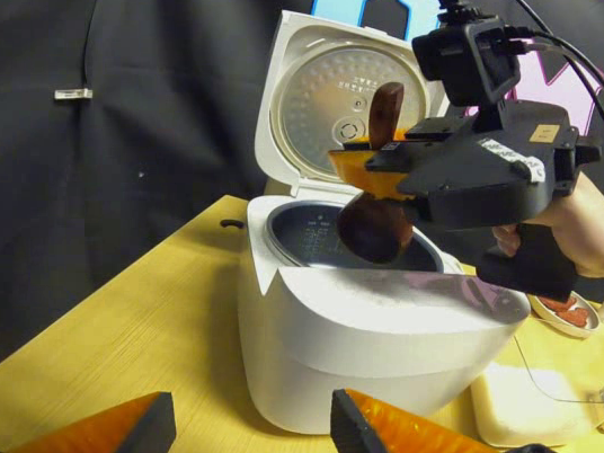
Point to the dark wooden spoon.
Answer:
(373, 228)

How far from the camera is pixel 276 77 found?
36.2 cm

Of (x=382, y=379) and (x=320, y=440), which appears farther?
(x=320, y=440)

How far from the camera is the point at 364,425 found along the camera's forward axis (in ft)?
0.36

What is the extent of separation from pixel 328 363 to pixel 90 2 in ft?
2.89

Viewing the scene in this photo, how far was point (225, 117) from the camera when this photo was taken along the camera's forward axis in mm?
738

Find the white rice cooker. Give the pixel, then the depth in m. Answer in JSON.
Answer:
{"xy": [382, 335], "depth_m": 0.200}

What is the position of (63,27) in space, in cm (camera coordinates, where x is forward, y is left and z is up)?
(52.0, 47.3, 48.6)

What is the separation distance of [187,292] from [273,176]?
0.21 metres

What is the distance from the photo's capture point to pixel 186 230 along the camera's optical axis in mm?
621

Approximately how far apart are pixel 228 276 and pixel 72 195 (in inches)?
19.79

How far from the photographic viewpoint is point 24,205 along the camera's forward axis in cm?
60.1

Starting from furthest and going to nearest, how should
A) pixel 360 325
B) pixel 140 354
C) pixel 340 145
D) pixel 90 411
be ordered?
pixel 340 145
pixel 140 354
pixel 90 411
pixel 360 325

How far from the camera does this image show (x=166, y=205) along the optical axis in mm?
829

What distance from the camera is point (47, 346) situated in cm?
29.1

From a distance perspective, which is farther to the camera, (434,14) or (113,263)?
(113,263)

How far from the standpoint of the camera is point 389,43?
355 mm

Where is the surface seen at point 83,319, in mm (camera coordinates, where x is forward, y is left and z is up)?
(349, 249, -123)

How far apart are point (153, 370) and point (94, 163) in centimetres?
62.1
